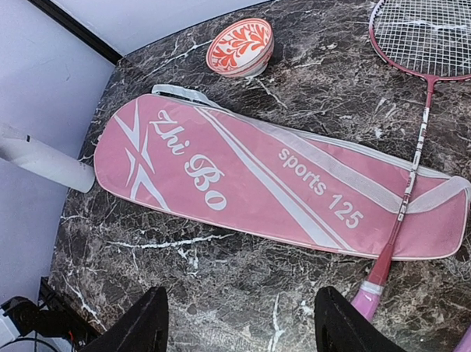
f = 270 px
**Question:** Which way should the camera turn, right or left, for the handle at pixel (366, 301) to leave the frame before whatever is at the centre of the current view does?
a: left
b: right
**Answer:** a: left

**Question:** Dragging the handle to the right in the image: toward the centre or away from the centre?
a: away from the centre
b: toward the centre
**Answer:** a: away from the centre

